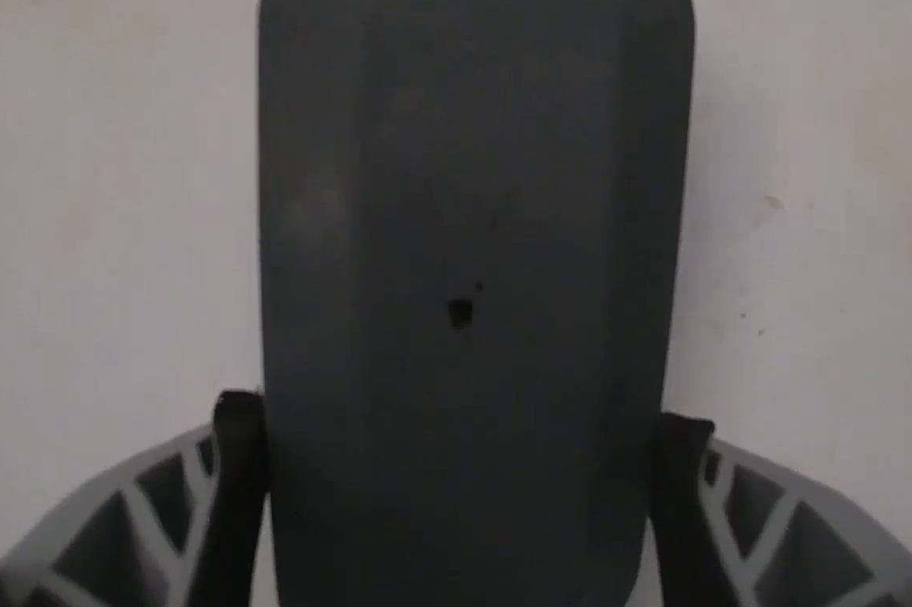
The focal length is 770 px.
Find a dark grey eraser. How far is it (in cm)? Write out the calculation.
Pixel: (468, 231)
Endpoints: (260, 275), (675, 275)
Span in pixels = 675 − 260 = 415 px
True span ≈ 5.8 cm
Depth = focal length × true span / span in pixels = 770 × 5.8 / 415 = 10.8 cm
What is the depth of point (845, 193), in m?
0.135
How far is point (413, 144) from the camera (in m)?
0.097
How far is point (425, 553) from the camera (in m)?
0.107
